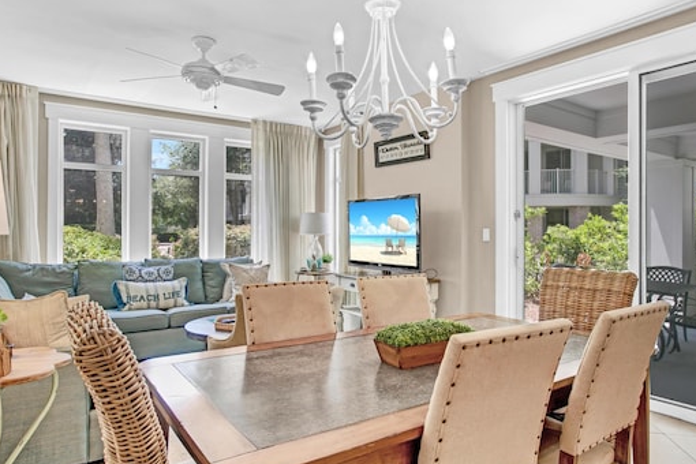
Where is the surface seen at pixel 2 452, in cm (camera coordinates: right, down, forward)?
(-150, 96, 203)

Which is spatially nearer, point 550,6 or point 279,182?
point 550,6

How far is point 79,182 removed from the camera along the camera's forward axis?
16.4 ft

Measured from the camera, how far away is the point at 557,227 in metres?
3.67

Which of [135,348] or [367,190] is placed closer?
[135,348]

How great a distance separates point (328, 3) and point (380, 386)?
2264mm

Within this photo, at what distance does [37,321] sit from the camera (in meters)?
2.11

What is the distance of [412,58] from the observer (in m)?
3.64

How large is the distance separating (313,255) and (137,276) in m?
1.91

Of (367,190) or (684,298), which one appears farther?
(367,190)

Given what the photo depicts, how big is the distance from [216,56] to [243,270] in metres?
2.12

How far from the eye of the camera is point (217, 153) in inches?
225

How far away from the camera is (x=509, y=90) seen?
3.83 metres

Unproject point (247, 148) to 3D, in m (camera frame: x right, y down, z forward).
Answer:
(-1.25, -1.04, 5.96)

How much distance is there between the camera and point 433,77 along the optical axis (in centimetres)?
230

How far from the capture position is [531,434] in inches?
49.5

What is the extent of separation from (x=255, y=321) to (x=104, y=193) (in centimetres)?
392

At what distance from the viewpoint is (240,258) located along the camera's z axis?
17.4 feet

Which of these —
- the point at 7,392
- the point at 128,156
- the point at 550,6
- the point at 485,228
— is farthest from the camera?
the point at 128,156

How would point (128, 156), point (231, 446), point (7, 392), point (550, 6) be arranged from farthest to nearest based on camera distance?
point (128, 156)
point (550, 6)
point (7, 392)
point (231, 446)

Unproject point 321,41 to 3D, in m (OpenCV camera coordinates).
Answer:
(-0.19, -1.33, 3.36)

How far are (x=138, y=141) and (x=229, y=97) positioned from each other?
122 centimetres

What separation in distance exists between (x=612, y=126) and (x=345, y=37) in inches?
78.1
